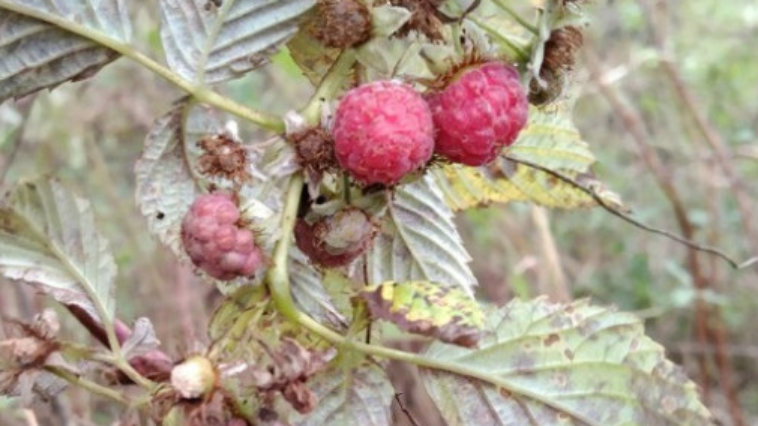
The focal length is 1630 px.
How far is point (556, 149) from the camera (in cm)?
33.5
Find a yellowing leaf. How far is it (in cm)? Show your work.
Location: (529, 170)
Edges: (443, 186), (593, 158)
Size in pixels = sqrt((593 - 443)^2 + (186 - 158)^2) = 153 px
Actual size ≈ 3.2 cm
Distance = focal length * actual size / size in pixels = 1630 * 3.2 / 153 = 34.1 cm
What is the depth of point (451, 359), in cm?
28.5
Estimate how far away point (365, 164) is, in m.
0.250
